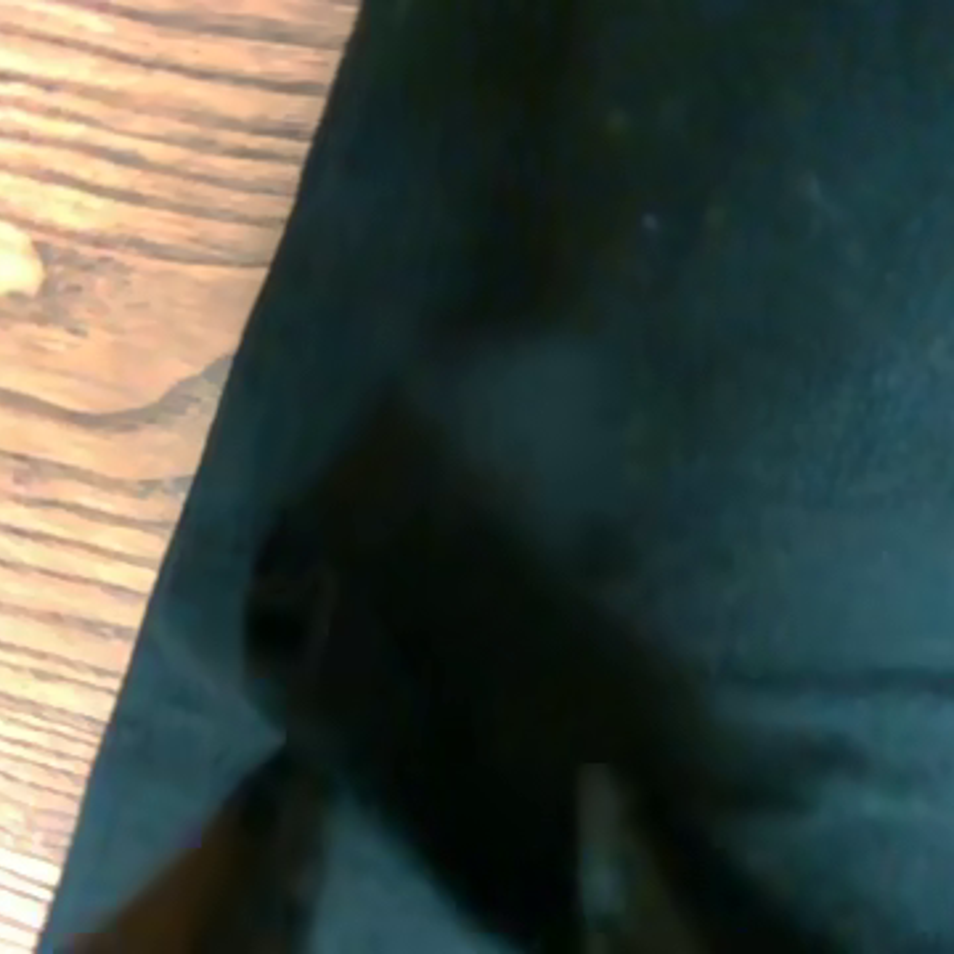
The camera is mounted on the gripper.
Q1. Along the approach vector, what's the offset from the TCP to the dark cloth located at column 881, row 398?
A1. 2.7 centimeters or so.

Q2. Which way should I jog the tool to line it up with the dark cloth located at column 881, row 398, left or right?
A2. For the dark cloth located at column 881, row 398, it's right.

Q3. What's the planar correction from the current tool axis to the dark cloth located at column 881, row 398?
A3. Shift 5.2 centimeters to the right and 3.5 centimeters up.

